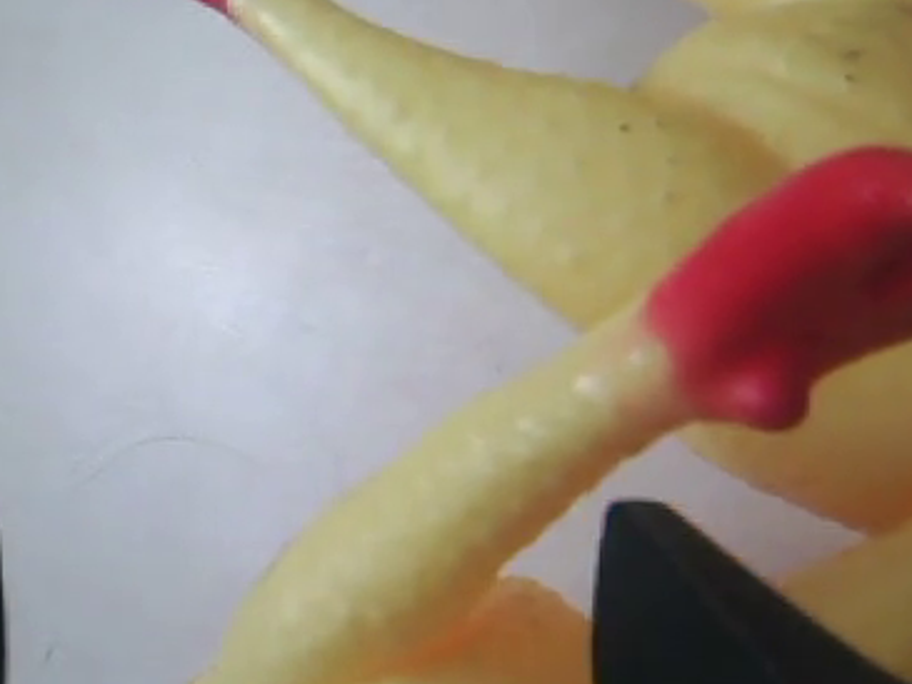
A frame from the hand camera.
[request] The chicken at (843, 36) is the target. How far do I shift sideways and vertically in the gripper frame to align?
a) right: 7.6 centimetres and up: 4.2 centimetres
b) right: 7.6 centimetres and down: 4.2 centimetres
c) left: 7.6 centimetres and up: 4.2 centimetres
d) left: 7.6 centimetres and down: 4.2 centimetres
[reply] a) right: 7.6 centimetres and up: 4.2 centimetres
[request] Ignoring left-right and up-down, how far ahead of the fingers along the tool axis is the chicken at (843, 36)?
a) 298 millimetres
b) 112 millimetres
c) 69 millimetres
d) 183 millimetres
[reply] c) 69 millimetres
